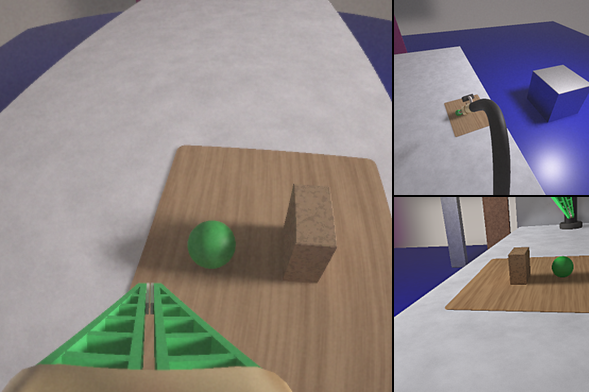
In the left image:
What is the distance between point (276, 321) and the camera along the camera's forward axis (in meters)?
0.241

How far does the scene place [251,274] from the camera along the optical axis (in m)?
0.273

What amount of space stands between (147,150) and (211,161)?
8.9cm

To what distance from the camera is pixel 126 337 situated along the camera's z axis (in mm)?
82

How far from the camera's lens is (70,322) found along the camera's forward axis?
0.250 meters

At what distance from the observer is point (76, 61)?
2.209 ft

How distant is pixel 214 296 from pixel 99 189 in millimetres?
192

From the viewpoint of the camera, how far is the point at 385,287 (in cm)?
24.8

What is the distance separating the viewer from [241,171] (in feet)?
1.187

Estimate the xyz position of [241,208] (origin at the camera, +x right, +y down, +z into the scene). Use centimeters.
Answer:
(4.8, 1.3, 32.5)

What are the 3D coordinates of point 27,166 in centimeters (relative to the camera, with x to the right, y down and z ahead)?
(-24.7, -4.4, 40.7)

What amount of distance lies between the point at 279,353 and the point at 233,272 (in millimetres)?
85

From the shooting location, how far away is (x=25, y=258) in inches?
11.75

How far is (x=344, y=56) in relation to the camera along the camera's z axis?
1.880ft

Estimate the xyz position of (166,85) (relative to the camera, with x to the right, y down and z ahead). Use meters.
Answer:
(-0.050, -0.196, 0.525)

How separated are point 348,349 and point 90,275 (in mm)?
246
